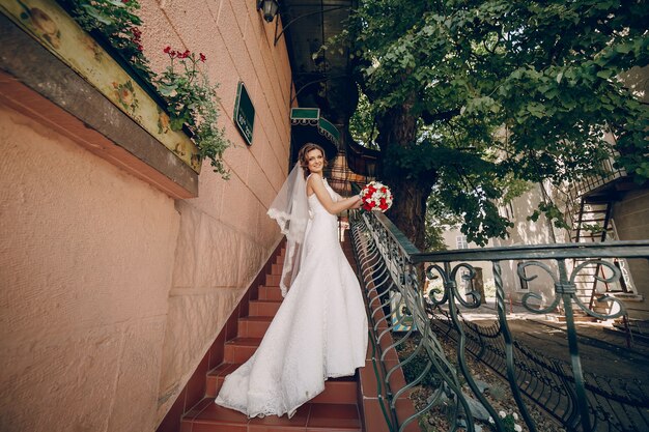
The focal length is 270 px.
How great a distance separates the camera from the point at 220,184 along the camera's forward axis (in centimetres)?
253

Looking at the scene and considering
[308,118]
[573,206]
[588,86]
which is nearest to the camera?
[588,86]

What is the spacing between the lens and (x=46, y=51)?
0.73 meters

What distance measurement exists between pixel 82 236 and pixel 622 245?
2.13 metres

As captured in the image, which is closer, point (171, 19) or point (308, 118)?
point (171, 19)

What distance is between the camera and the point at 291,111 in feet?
19.8

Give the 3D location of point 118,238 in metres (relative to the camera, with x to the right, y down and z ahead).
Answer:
(-0.96, 0.11, 1.26)

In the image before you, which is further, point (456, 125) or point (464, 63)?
point (456, 125)

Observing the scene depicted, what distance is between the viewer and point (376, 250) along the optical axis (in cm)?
342

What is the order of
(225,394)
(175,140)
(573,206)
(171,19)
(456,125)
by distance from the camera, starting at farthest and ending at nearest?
1. (573,206)
2. (456,125)
3. (225,394)
4. (171,19)
5. (175,140)

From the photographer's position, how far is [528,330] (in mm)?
8922

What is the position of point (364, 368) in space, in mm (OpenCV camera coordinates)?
(325, 1243, 2186)

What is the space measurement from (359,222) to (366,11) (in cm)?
373

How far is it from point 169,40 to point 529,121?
4.61 metres

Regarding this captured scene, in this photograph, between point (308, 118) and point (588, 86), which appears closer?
point (588, 86)

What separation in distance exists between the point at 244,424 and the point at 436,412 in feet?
10.3

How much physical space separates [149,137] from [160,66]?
0.78 m

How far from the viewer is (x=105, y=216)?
3.91 ft

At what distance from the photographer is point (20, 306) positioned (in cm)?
86

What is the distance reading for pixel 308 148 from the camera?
2.88m

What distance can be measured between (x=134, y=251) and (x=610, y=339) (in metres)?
11.2

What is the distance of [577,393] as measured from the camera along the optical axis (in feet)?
3.42

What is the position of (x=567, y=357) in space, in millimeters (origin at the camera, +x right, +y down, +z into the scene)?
(5829, 3405, 6426)
